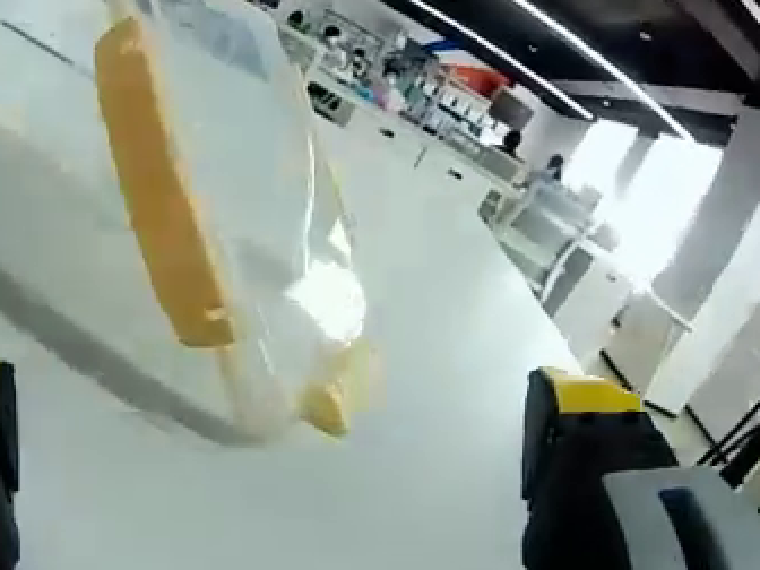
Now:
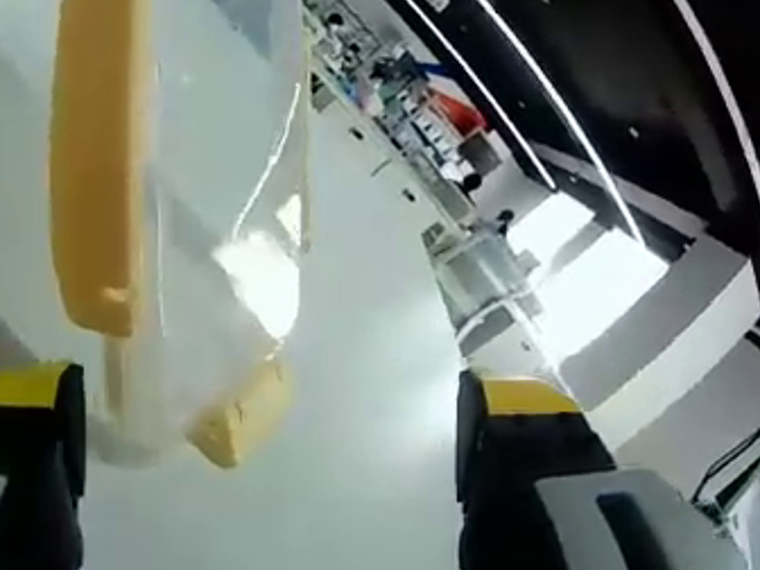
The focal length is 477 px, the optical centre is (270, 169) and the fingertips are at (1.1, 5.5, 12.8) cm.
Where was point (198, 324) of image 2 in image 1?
[286, 326]
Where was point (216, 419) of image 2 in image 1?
[320, 398]
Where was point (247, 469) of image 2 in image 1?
[357, 434]
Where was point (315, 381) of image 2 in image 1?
[408, 358]
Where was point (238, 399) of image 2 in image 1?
[336, 379]
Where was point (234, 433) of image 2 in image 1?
[339, 406]
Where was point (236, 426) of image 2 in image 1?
[340, 400]
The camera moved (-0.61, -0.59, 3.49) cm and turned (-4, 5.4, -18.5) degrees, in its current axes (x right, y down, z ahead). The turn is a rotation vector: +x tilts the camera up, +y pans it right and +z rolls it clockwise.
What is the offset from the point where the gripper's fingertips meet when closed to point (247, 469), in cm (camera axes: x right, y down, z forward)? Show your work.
Match in image 1: (357, 434)
Lens distortion: large, but it mostly cancels out here
With the camera's turn undone = (357, 434) rotated by (4, -5.4, 18.5) degrees = (230, 398)
Parallax in y = 398 − 469 = -71 px
Pixels from centre = 398 − 169 = 229 px
Depth = (focal length × move down − pixels from centre × move ahead) ÷ parallax = (477 × (-0.59) − 229 × 3.49) ÷ (-71) = (-281.43 − 799.21) ÷ (-71) = -1080.64 ÷ (-71) = 15.2 cm
Right of the camera ≈ -0.8 cm
Down from the camera ≈ 11.2 cm
From the fingertips = (right, down, depth) − fingertips = (-0.8, 11.2, 15.2) − (1.1, 5.5, 12.8) = (-1.9, 5.7, 2.4) cm
Is that point where the fingertips would close? no
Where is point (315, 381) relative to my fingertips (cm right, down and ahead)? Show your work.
Match in image 1: (408, 358)
Lens distortion: too large to triangulate
Estimated depth ≈ 23.4 cm
Right of the camera ≈ 2.4 cm
Down from the camera ≈ 11.2 cm
From the fingertips = (right, down, depth) − fingertips = (2.4, 11.2, 23.4) − (1.1, 5.5, 12.8) = (1.3, 5.7, 10.6) cm
Is that point where the fingertips would close? no
